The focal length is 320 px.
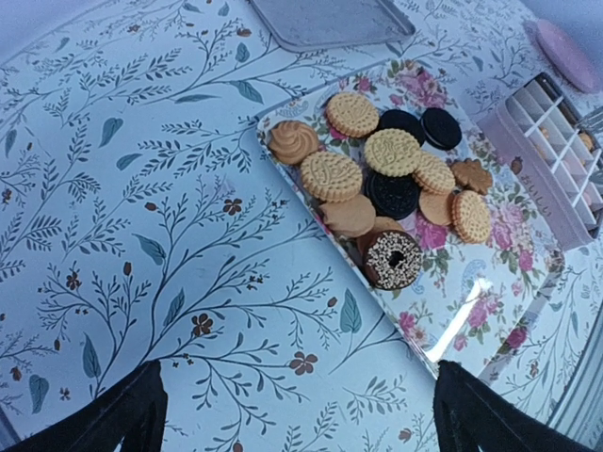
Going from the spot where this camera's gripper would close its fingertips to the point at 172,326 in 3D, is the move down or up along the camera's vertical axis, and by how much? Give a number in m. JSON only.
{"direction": "down", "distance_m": 0.021}

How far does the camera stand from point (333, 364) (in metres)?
0.215

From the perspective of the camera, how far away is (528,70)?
40.0cm

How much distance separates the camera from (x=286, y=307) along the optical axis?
0.731 feet

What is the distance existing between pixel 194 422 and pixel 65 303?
0.129m

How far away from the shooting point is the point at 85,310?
19.4 centimetres

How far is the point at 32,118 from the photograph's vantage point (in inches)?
9.06

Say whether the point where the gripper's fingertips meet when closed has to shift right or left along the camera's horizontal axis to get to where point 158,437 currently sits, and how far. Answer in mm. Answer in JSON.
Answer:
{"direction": "left", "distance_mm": 46}

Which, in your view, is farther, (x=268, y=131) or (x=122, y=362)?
(x=268, y=131)

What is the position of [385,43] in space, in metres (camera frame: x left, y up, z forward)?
(-0.104, 0.212, 0.335)

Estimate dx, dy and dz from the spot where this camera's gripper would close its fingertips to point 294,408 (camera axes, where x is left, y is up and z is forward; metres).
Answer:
(0.003, -0.079, 0.106)

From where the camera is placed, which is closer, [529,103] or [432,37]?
[529,103]

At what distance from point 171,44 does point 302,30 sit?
5.63 inches

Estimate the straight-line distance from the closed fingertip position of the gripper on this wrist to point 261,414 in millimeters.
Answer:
133

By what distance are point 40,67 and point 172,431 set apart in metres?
0.383

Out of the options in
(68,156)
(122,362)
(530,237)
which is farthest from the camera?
(530,237)

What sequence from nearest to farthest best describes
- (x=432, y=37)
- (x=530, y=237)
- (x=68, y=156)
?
(x=68, y=156)
(x=530, y=237)
(x=432, y=37)

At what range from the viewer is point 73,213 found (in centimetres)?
21.4

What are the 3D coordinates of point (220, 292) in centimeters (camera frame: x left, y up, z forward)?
(5.5, -5.0, 21.8)

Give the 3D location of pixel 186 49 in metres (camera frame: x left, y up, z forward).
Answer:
(0.115, 0.176, 0.283)

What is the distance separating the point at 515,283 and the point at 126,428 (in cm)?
32.3

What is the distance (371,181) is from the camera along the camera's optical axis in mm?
250

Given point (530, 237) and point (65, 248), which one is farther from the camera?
point (530, 237)

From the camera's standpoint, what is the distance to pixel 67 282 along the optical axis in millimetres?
197

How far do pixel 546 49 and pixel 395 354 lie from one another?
63.1 cm

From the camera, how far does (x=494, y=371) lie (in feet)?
0.720

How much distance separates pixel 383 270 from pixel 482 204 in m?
0.128
